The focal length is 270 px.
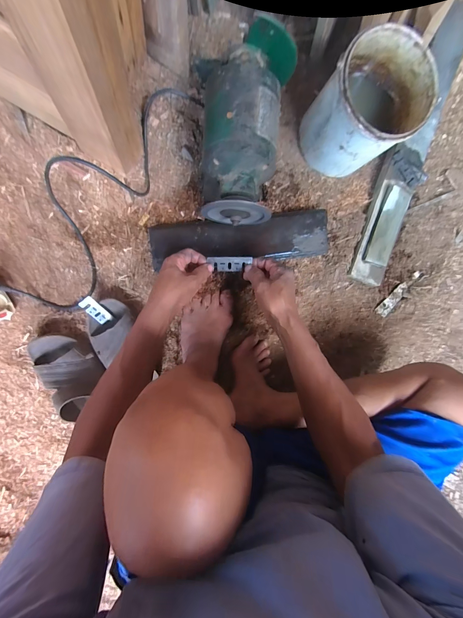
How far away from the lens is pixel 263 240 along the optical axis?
1.909 feet

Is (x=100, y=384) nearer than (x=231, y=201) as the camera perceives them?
Yes

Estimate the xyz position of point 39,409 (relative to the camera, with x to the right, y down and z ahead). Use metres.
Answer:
(-0.426, 0.224, 0.609)

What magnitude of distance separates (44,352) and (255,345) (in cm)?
45.4

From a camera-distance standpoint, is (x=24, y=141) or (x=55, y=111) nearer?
(x=55, y=111)

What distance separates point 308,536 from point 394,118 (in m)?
0.72

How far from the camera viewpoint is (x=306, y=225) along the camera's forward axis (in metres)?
0.59

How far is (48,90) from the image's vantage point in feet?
1.37

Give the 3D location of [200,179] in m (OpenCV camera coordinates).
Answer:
(-0.067, -0.278, 0.588)

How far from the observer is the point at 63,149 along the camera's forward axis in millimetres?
546

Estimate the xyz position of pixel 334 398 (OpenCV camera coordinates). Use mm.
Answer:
(143, 125, 383)

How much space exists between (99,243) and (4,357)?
0.32m

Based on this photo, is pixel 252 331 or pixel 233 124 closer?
pixel 233 124

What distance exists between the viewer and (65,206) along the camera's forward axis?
571 mm

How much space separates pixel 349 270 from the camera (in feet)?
2.09

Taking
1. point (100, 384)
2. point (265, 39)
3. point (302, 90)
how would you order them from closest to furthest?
point (100, 384), point (265, 39), point (302, 90)

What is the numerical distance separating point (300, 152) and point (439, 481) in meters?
0.68

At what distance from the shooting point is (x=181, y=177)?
0.59m

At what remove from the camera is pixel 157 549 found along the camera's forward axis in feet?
0.57

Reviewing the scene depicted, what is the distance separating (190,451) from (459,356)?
2.535ft

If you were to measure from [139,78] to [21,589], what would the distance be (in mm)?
779

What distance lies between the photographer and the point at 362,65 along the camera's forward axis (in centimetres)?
51.9

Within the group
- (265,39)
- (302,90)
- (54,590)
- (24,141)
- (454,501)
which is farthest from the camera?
(454,501)
